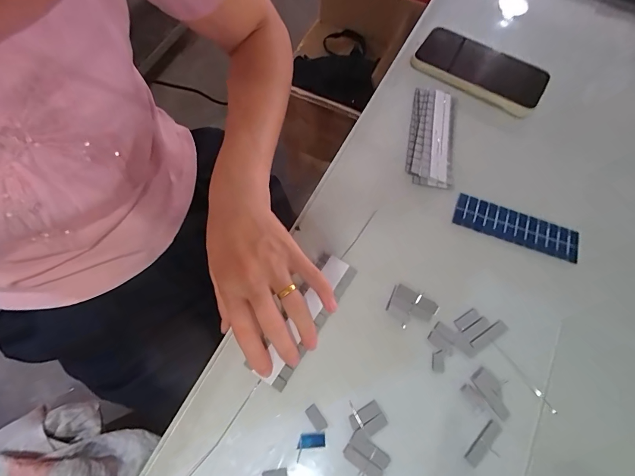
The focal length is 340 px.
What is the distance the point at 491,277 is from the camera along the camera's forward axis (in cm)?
32.2

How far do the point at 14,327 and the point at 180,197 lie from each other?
23.4 centimetres

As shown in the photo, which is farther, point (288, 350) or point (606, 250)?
point (606, 250)

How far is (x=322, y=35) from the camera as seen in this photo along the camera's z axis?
3.052 feet

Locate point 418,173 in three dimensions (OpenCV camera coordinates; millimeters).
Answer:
(108, -68, 360)

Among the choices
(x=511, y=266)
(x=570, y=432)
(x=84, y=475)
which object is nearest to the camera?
(x=570, y=432)

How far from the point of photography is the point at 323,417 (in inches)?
10.86

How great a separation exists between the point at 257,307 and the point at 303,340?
2.13 inches

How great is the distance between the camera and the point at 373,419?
10.89 inches

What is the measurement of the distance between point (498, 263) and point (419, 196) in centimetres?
10.0

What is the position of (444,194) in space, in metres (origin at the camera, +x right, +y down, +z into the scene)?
(0.136, -0.046, 0.360)

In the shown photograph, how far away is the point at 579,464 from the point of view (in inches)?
10.42

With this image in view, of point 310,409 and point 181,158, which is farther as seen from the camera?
point 181,158

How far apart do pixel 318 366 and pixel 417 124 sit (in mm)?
283

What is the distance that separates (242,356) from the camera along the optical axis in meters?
0.293

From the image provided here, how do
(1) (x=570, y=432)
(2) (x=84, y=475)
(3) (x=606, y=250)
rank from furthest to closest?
(2) (x=84, y=475) > (3) (x=606, y=250) > (1) (x=570, y=432)

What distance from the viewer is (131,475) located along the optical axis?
61.7 cm

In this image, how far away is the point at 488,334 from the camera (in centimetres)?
30.5

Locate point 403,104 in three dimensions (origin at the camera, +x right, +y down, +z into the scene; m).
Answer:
(0.104, -0.160, 0.407)

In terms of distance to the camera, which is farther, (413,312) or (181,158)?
(181,158)

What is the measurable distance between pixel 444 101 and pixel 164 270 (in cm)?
40.7

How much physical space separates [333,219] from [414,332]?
5.24 inches

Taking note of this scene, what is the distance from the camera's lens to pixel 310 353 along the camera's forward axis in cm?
29.3
